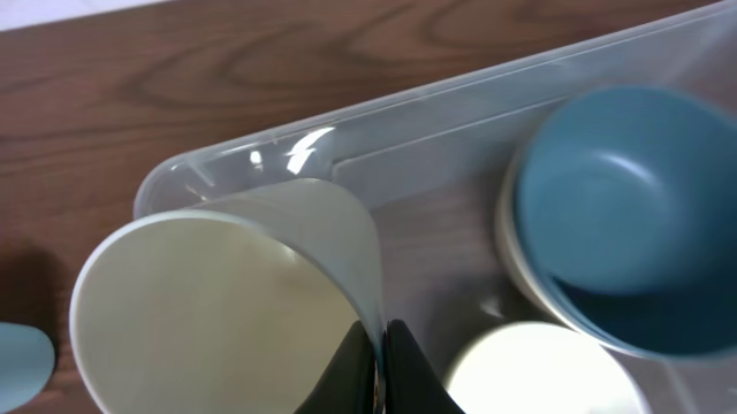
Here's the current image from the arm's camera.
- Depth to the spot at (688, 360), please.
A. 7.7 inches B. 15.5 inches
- A.
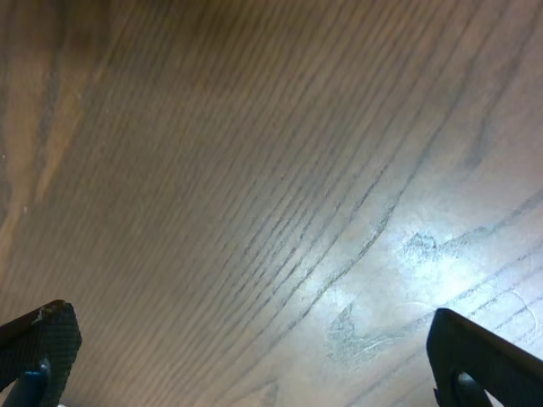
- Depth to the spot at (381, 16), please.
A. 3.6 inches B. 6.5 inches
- B.
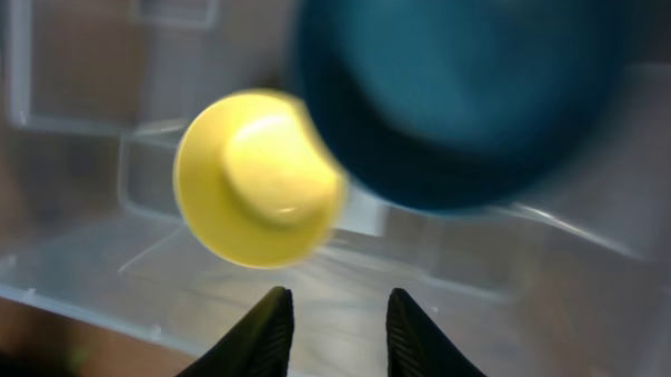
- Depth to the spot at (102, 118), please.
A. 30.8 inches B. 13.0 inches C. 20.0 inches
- B.
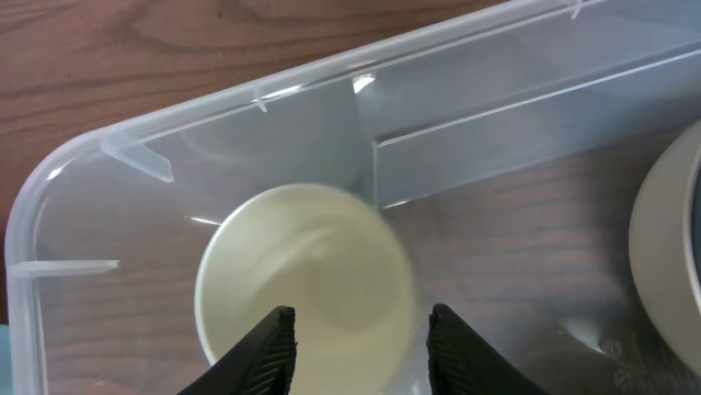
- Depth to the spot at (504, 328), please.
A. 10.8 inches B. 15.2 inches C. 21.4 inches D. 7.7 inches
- D.
